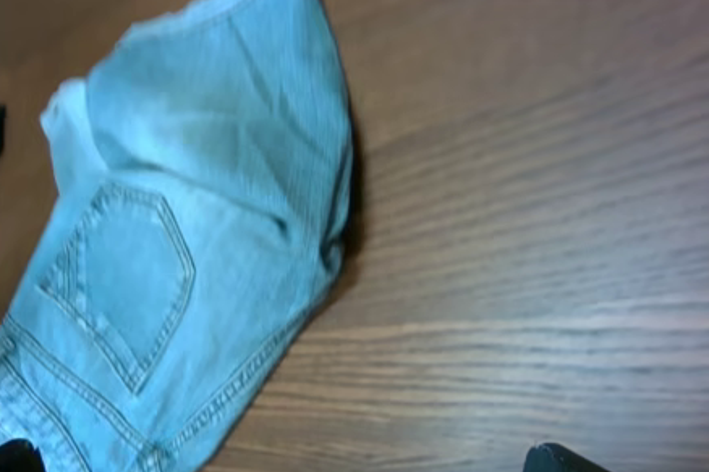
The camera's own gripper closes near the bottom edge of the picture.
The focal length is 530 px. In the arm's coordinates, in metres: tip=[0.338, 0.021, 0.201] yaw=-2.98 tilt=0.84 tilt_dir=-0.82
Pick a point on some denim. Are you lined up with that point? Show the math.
Denim: at (183, 269)
Spot straight below the gripper: (498, 428)
Error right in the picture ~ -0.190 m
Error up in the picture ~ 0.102 m
Picture right, in the arm's axes = (cos(yaw), sin(yaw)) = (cos(-2.98), sin(-2.98)) = (-0.987, -0.161)
Picture up, in the arm's axes = (-sin(yaw), cos(yaw)) = (0.161, -0.987)
Move = error right * picture right + error up * picture up = -0.190 * (-0.987, -0.161) + 0.102 * (0.161, -0.987) = (0.204, -0.070) m
Target = tip + move = (0.338, 0.021) + (0.204, -0.070) = (0.542, -0.049) m
Distance to move = sqrt(0.204**2 + (-0.070)**2) = 0.216 m
Lined up (within 0.02 m)? 0.216 >= 0.02, so no
